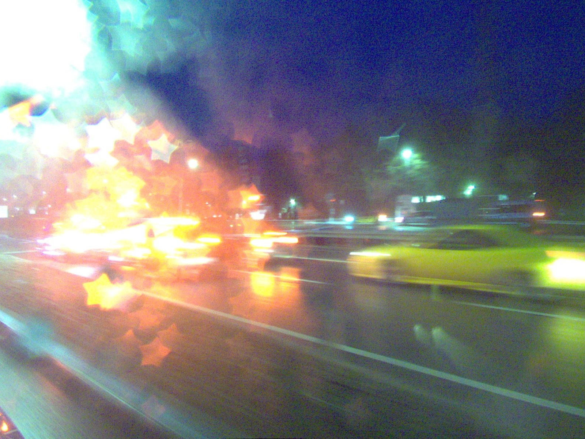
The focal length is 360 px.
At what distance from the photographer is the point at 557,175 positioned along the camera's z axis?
23519 mm

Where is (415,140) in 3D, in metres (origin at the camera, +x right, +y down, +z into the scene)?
(17.65, -11.14, 53.87)

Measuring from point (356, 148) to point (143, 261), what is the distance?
50.1 metres

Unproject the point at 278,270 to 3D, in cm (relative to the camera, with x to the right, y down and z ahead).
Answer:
(-40, 139, 1035)

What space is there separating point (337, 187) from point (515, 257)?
152 feet

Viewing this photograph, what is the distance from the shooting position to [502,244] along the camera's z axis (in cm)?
670

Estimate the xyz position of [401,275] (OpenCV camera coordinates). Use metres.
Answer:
(2.26, 1.13, 7.79)

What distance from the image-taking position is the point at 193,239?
29.8ft

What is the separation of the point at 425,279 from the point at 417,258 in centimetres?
43

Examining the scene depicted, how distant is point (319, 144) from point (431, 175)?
25544 mm

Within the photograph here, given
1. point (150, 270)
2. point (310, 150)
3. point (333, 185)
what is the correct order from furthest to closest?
point (310, 150)
point (333, 185)
point (150, 270)

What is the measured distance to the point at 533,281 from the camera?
6390 millimetres

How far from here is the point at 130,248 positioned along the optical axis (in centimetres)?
928

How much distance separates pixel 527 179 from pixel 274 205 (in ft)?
51.4

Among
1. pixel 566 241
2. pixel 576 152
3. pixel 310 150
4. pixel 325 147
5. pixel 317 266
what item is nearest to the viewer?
pixel 566 241

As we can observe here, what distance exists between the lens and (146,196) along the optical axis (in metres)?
25.7

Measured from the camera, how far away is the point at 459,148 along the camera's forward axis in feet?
151

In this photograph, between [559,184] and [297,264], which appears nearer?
[297,264]

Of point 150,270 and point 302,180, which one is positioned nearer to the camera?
point 150,270

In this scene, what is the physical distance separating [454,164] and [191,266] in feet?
146

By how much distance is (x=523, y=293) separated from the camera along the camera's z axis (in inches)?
255

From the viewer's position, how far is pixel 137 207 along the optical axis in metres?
26.4

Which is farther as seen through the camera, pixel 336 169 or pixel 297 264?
pixel 336 169
